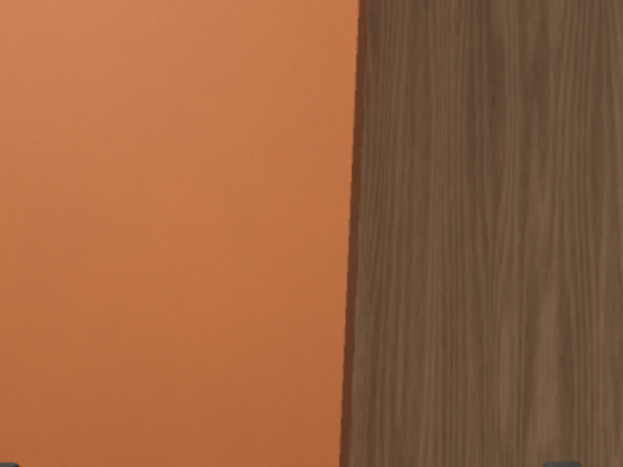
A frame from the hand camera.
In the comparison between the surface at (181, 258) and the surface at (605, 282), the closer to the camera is the surface at (181, 258).
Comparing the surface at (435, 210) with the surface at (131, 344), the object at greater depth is the surface at (435, 210).
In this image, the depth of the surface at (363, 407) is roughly 1057 mm.
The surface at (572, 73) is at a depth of 1131 mm.
